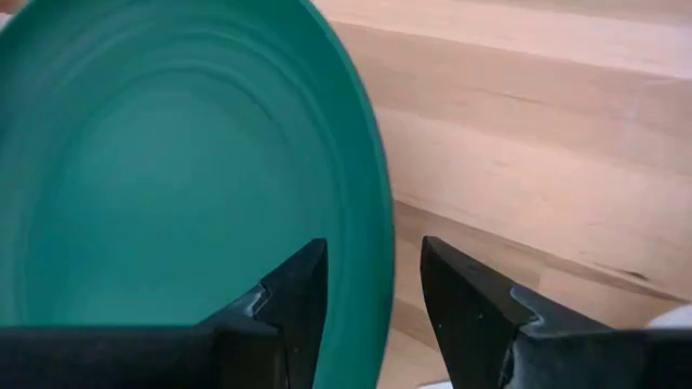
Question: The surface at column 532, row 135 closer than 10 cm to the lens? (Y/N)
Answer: N

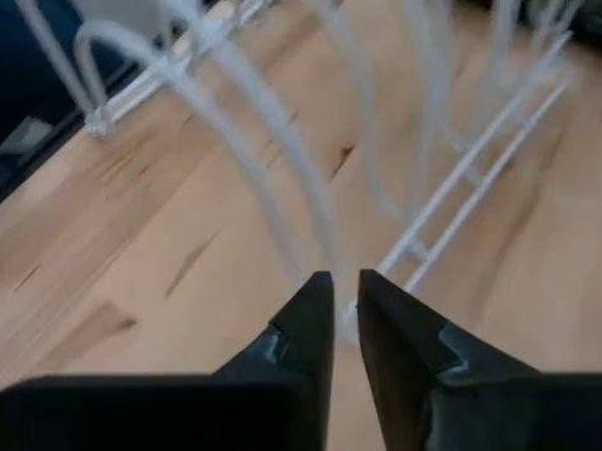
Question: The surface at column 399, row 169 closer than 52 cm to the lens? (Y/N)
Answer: Y

